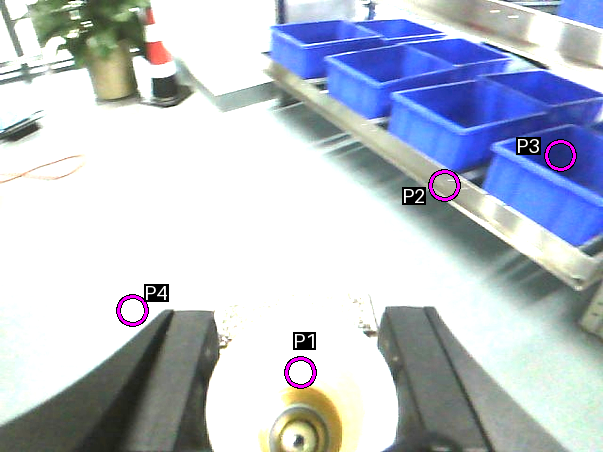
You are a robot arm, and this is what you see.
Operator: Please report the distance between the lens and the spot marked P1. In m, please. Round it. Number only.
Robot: 0.3
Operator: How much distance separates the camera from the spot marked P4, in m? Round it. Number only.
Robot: 1.6
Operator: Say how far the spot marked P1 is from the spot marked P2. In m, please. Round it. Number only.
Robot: 1.4
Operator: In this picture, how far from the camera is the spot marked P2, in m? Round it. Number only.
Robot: 1.6
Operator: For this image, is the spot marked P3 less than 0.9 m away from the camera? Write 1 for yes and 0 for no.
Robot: 0
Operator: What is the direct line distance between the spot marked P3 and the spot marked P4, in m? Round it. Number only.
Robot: 1.6
